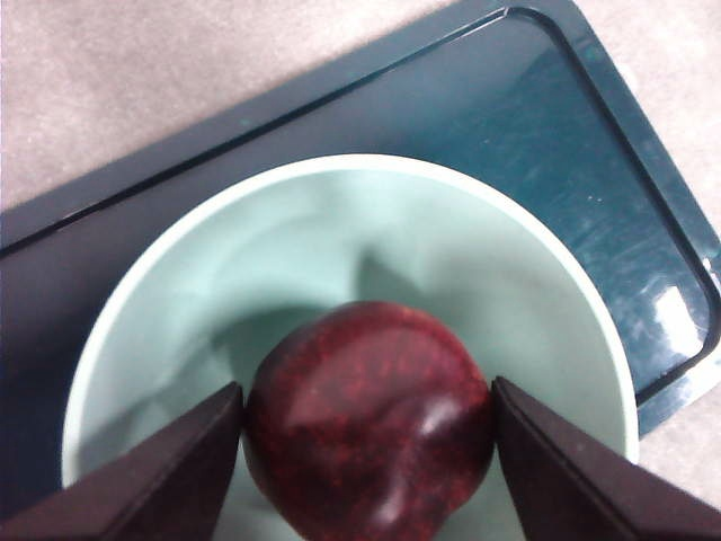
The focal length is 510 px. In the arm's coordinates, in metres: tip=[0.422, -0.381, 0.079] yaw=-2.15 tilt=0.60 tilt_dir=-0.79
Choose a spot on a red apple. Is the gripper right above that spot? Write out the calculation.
Red apple: at (368, 436)
Spot straight below the gripper: (373, 394)
Offset right in the image: about -0.004 m
Offset up in the image: about -0.009 m
Image right, in the arm's axes = (cos(yaw), sin(yaw)) = (cos(-2.15), sin(-2.15)) = (-0.547, -0.837)
Image up, in the arm's axes = (-sin(yaw), cos(yaw)) = (0.837, -0.547)
Move = offset right * image right + offset up * image up = -0.004 * (-0.547, -0.837) + (-0.009) * (0.837, -0.547) = (-0.005, 0.008) m
New position = tip + move = (0.422, -0.381) + (-0.005, 0.008) = (0.417, -0.373) m
Distance to move = sqrt((-0.005)^2 + 0.008^2) = 0.009 m
Lined up (within 0.02 m)? 0.009 < 0.02, so yes
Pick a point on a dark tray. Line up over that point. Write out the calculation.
Dark tray: at (507, 95)
Spot straight below the gripper: (373, 394)
Offset right in the image: about 0.055 m
Offset up in the image: about 0.105 m
Image right, in the arm's axes = (cos(yaw), sin(yaw)) = (cos(-2.15), sin(-2.15)) = (-0.547, -0.837)
Image up, in the arm's axes = (-sin(yaw), cos(yaw)) = (0.837, -0.547)
Move = offset right * image right + offset up * image up = 0.055 * (-0.547, -0.837) + 0.105 * (0.837, -0.547) = (0.058, -0.103) m
New position = tip + move = (0.422, -0.381) + (0.058, -0.103) = (0.480, -0.484) m
Distance to move = sqrt(0.058^2 + (-0.103)^2) = 0.118 m
Lined up before the move (within 0.02 m)? 0.118 >= 0.02, so no
